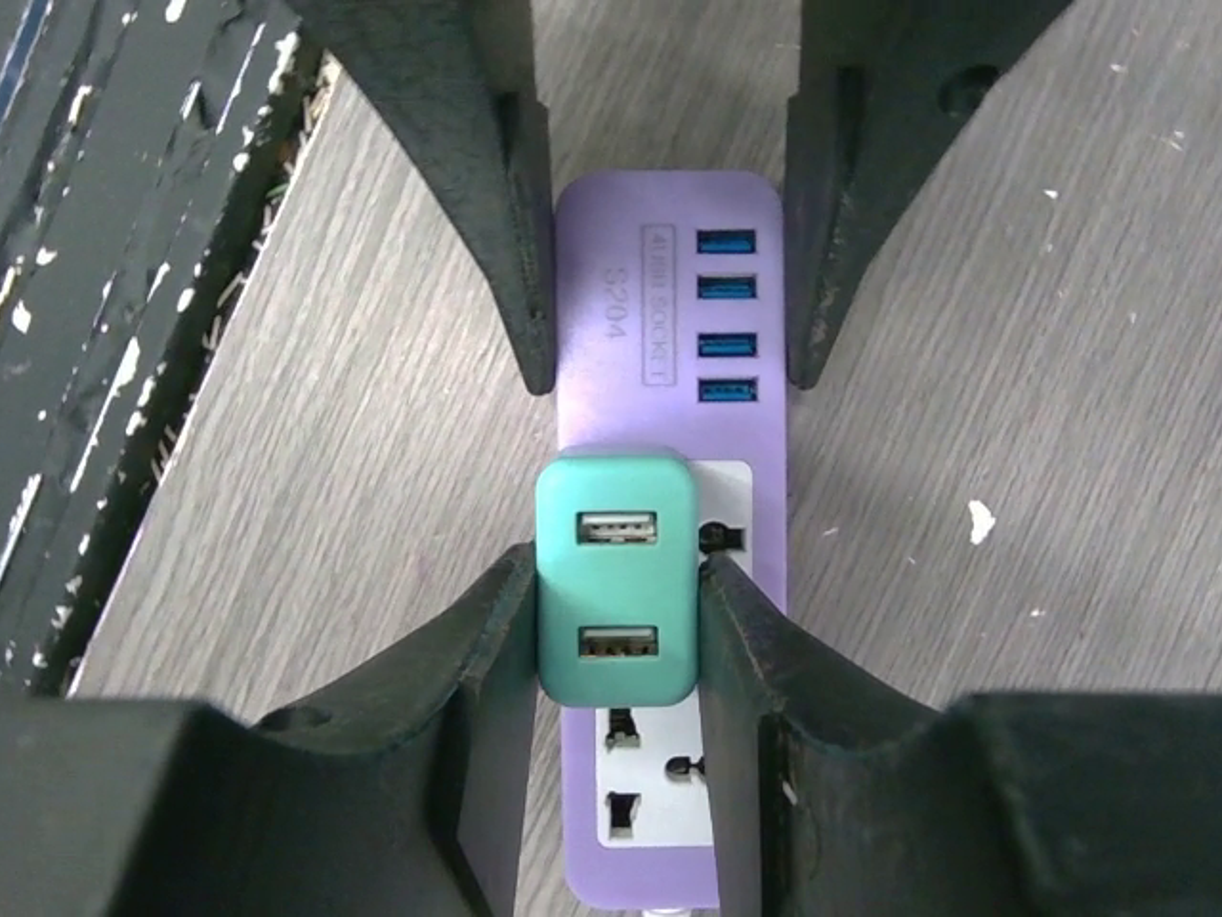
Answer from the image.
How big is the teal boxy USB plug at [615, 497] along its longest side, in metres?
It measures roughly 0.040 metres.

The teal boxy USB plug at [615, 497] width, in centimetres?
2.4 centimetres

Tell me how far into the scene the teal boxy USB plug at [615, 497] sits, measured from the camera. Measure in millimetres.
129 millimetres, roughly.

